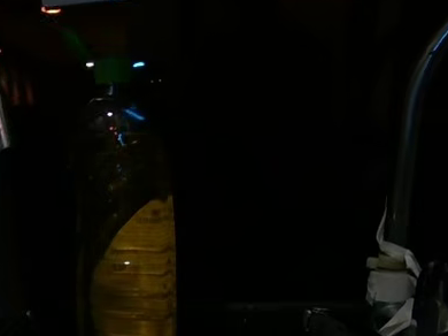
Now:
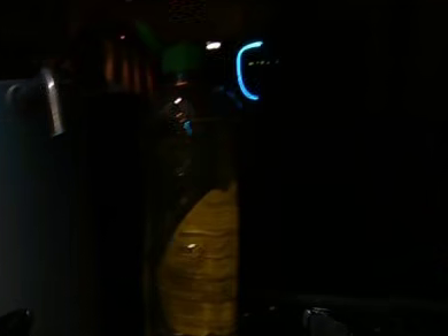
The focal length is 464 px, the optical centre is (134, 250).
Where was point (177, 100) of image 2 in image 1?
[109, 113]
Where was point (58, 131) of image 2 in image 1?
[4, 145]
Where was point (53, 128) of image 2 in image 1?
[0, 141]
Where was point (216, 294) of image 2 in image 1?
[157, 310]
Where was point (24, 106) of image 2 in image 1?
out of view
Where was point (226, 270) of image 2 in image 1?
[166, 286]
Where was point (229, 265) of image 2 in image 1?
[168, 280]
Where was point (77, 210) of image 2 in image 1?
[4, 230]
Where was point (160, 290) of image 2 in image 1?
[94, 311]
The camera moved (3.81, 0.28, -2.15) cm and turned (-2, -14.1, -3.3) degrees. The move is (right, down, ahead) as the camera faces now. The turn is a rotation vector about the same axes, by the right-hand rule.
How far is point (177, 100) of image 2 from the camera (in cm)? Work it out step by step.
Match in image 1: (109, 113)
Lens distortion: small
With the camera's turn undone = (109, 113) rotated by (2, 14.1, 3.3) degrees = (233, 94)
Parallax in x = 233 - 177 = 56 px
Pixels from centre = 233 - 134 = 99 px
Depth = (focal length * move right - pixels from centre * move ahead) / parallax = (464 * 3.81 - 99 * (-2.15)) / 56 = (1767.84 - (-212.85)) / 56 = 1980.69 / 56 = 35.4 cm
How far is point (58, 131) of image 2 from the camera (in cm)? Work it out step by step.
Match in image 1: (4, 145)
Lens distortion: small
With the camera's turn undone = (4, 145) rotated by (2, 14.1, 3.3) degrees = (127, 128)
Parallax in x = 127 - 58 = 69 px
Pixels from centre = 127 - 134 = -7 px
Depth = (focal length * move right - pixels from centre * move ahead) / parallax = (464 * 3.81 - (-7) * (-2.15)) / 69 = (1767.84 - 15.05) / 69 = 1752.79 / 69 = 25.4 cm
